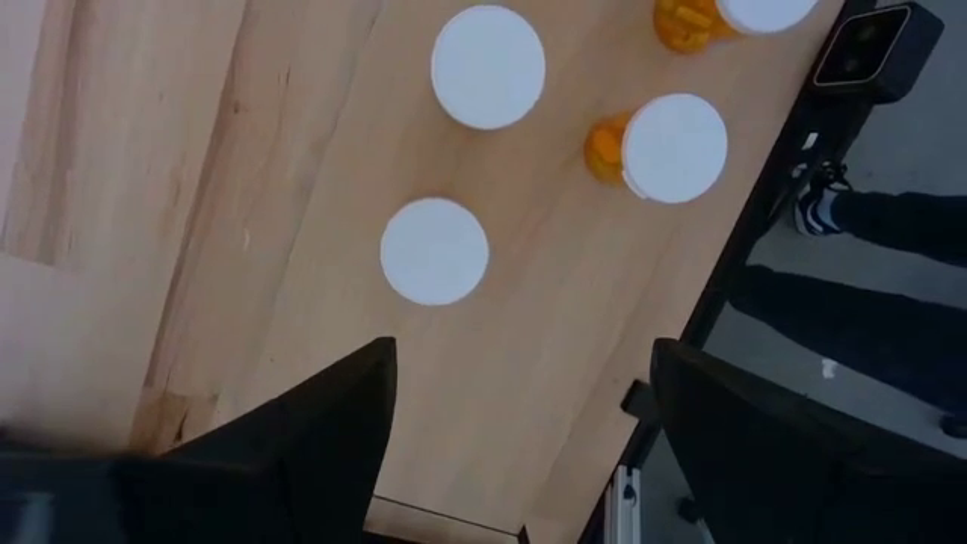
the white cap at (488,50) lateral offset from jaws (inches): left by 0.4
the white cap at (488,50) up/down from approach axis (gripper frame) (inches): up by 2.9
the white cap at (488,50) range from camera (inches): 7.4
